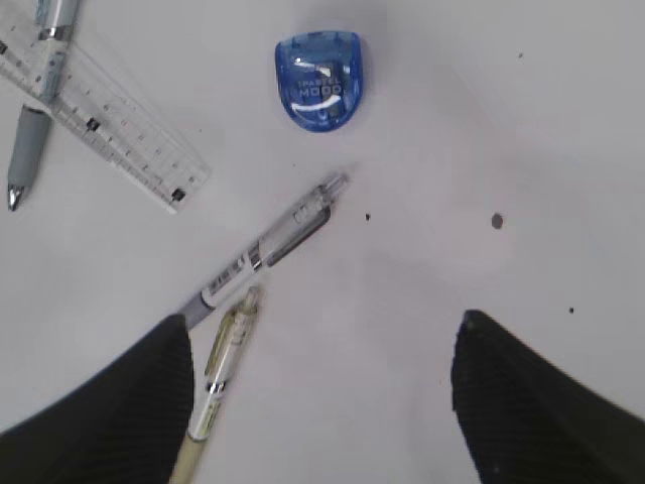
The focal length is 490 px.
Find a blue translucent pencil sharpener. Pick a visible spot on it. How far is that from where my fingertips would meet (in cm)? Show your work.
Where the fingertips would meet: pixel (319, 326), depth ≈ 12.1 cm
Blue translucent pencil sharpener: pixel (318, 68), depth ≈ 20.6 cm
Ahead = object depth - fingertip depth = 20.6 - 12.1 = 8.5 cm
Right of the fingertips ≈ -0.1 cm
Down from the fingertips ≈ -9.0 cm
Total distance = √(ahead² + right² + down²) = √(8.5² + (-0.1)² + (-9.0)²) = 12.4 cm
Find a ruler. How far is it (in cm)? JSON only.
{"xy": [93, 106], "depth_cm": 23.8}
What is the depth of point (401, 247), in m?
0.24
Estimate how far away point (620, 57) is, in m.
0.21
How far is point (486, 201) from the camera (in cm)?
23.1
